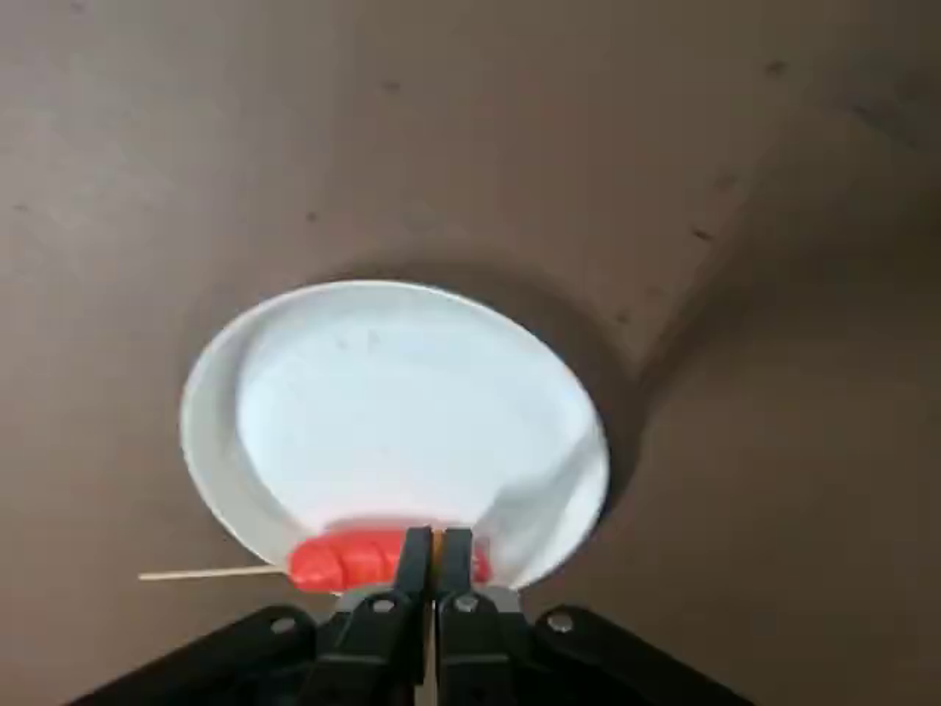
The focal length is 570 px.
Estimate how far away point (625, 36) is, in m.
0.176
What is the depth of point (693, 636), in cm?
32.2
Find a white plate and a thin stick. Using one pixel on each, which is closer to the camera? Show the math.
White plate: pixel (350, 400), depth ≈ 25.0 cm
Thin stick: pixel (266, 569), depth ≈ 29.3 cm
Depths: 25.0 < 29.3
Closer to the camera: white plate
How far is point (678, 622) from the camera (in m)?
0.317
